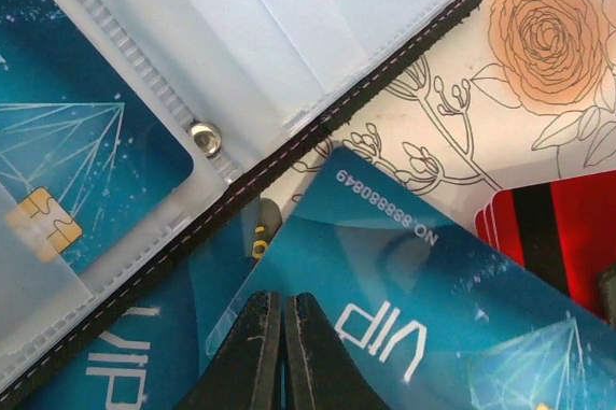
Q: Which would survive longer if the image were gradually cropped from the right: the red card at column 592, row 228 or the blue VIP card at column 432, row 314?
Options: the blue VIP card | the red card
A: the blue VIP card
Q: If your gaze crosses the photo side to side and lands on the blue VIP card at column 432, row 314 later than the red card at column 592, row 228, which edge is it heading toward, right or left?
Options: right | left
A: left
